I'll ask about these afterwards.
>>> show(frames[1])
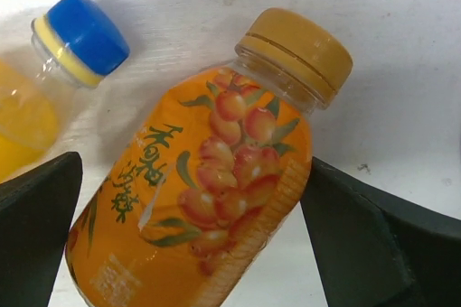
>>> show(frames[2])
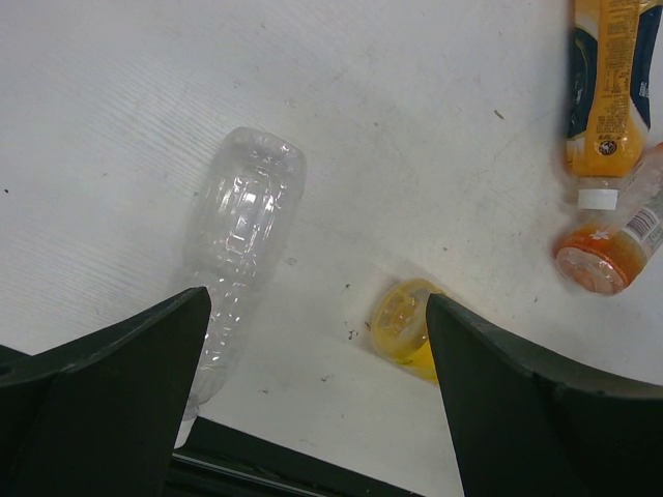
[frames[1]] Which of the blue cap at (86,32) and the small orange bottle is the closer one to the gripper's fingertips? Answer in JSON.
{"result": "small orange bottle"}

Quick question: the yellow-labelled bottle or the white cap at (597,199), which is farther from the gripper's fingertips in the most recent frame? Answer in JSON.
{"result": "white cap"}

